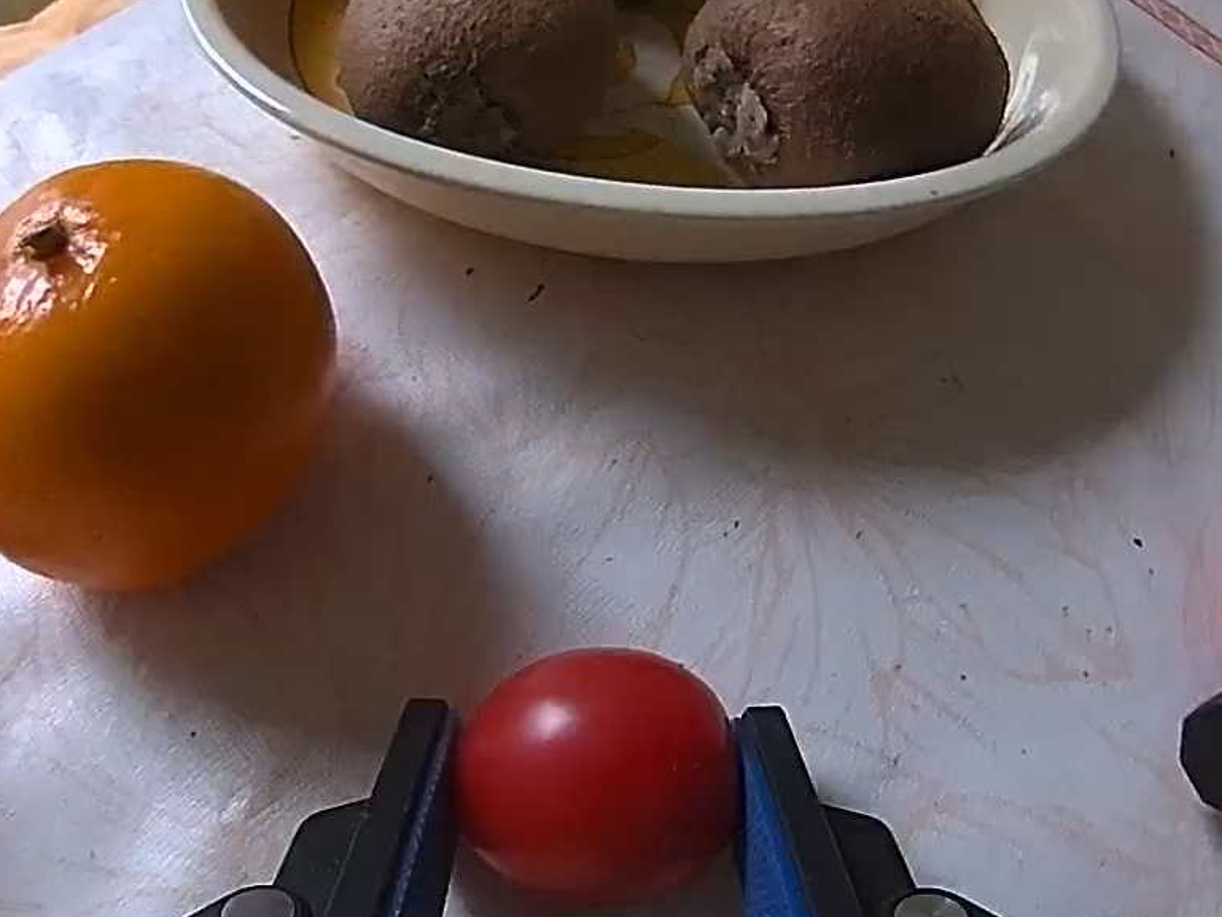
[request] If you reflected this image in a mirror held along its side edge, would the reflection show the red tomato near x=597, y=785 to the left or right of the kiwi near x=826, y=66?
[A] left
[B] right
[reply] [B]
[request] If things can only be pushed rightward in the camera's view, which of the red tomato near x=597, y=785 or the kiwi should be pushed to widen the gap between them?
[A] the kiwi
[B] the red tomato
[reply] [A]
[request] If the image were mistakenly rotated 180 degrees, which side of centre would the cloth near x=941, y=491 land on, left or right?
[A] right
[B] left
[reply] [B]
